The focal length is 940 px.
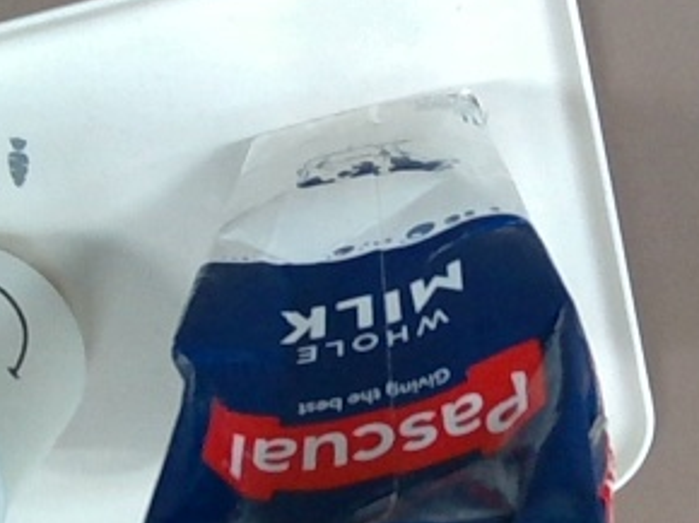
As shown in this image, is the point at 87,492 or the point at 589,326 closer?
the point at 589,326

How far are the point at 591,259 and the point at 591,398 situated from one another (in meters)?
0.195

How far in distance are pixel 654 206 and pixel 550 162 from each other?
4.4 centimetres

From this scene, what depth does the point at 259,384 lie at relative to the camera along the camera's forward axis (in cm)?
13.6

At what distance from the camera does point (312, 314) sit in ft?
0.487

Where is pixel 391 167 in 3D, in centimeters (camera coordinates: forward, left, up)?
(19.0, -0.9, 1.9)

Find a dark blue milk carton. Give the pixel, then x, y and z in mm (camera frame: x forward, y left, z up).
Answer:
[379, 456], at (120, -4, -25)

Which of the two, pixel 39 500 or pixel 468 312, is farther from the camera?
pixel 39 500

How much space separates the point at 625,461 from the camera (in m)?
0.344

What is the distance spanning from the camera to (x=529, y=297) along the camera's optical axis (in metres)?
0.144

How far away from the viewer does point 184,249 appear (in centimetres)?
33.1

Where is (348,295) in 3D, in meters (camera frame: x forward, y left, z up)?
(0.152, 0.000, -0.005)

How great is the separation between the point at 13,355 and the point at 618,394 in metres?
0.205

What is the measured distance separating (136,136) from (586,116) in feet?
0.490

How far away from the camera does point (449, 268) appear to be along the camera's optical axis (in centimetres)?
15.2

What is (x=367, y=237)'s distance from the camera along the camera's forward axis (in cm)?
16.6

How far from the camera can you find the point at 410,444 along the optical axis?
0.121 metres

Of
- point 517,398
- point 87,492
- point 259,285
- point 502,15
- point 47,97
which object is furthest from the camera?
point 87,492
